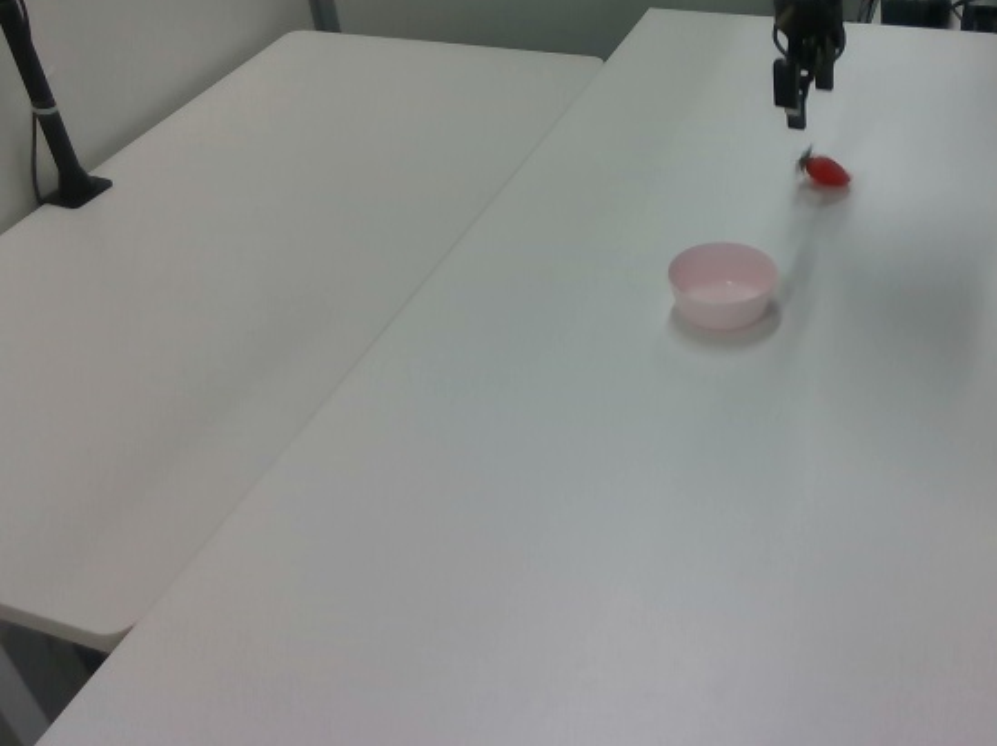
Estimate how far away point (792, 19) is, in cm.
121.7
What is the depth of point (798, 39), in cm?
123.1
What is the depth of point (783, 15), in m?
1.22
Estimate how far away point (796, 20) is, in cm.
121.6
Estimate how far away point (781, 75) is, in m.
1.24
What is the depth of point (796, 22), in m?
1.22
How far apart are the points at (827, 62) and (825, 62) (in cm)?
0.2
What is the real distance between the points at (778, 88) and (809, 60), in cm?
4.9
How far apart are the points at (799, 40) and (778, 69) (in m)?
0.04
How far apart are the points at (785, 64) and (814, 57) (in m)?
0.05
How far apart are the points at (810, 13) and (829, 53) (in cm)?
10.5
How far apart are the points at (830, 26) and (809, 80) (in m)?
0.07
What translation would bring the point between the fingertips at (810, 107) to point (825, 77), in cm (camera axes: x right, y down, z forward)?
2.0, -3.9, 0.9
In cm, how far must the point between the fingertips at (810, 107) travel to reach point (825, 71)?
4.8
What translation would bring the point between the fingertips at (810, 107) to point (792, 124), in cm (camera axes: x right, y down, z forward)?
-2.9, 2.6, -3.6
